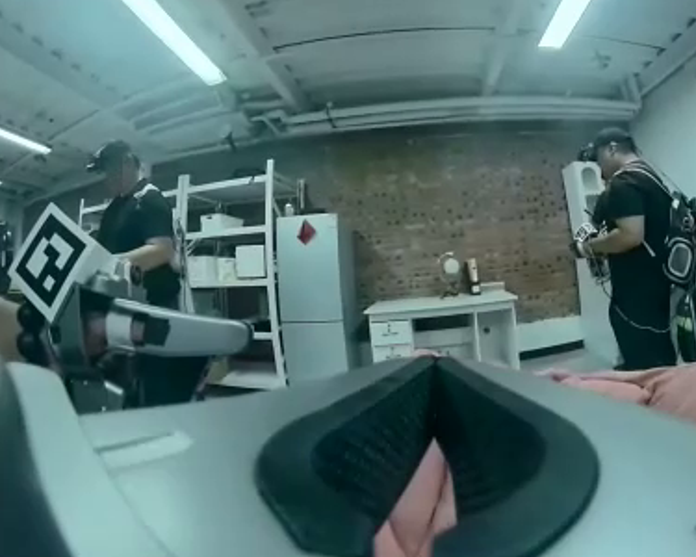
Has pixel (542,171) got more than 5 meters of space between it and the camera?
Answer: no
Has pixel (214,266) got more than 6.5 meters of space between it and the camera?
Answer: no
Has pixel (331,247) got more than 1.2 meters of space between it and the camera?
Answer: yes
